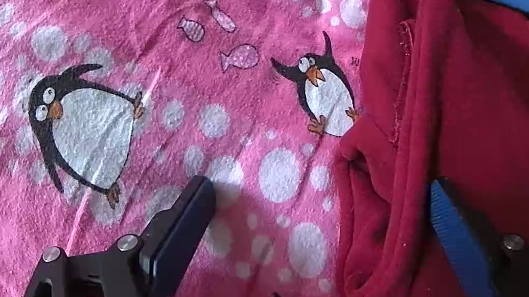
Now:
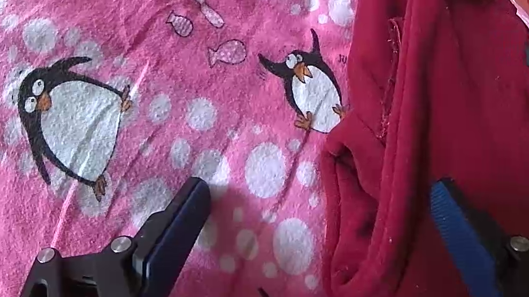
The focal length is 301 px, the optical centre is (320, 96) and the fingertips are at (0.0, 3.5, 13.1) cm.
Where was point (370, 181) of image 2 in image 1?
[384, 185]
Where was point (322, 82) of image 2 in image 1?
[335, 85]
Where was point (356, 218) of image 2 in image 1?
[370, 222]
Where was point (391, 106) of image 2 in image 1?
[404, 109]
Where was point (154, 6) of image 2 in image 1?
[164, 11]
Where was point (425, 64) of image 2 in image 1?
[438, 67]
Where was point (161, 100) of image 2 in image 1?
[174, 107]
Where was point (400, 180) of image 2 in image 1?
[413, 184]
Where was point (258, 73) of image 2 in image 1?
[270, 77]
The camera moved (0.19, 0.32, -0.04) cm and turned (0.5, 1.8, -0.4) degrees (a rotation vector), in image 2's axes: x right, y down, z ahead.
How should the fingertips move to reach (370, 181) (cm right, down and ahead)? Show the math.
In image 1: (384, 185)
Lens distortion: small
Corrected for the turn = (384, 185) rotated by (-0.5, -1.8, 0.4) degrees = (374, 188)
Parallax in y = 188 - 181 = 7 px, too small to triangulate
Depth by eye ≈ 12.9 cm
Right of the camera ≈ 2.2 cm
Down from the camera ≈ 3.8 cm
Offset = (right, down, depth) - fingertips = (2.2, 3.8, 12.9) - (0.0, 3.5, 13.1) = (2.2, 0.3, -0.2) cm
Is that point where the fingertips would close? maybe
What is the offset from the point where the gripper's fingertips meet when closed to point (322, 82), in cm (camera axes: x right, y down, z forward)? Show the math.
In image 1: (335, 85)
Lens distortion: small
Corrected for the turn = (335, 85) rotated by (-0.5, -1.8, 0.4) degrees = (326, 88)
Parallax in y = 88 - 82 = 6 px, too small to triangulate
Depth by eye ≈ 16.3 cm
Right of the camera = (x - centre x) · depth / focal length = (322 - 320) · 16.3 / 301 = 0.1 cm
Down from the camera = (y - centre y) · depth / focal length = (82 - 96) · 16.3 / 301 = -0.8 cm
Offset = (right, down, depth) - fingertips = (0.1, -0.8, 16.3) - (0.0, 3.5, 13.1) = (0.1, -4.3, 3.2) cm
Is that point where the fingertips would close? no
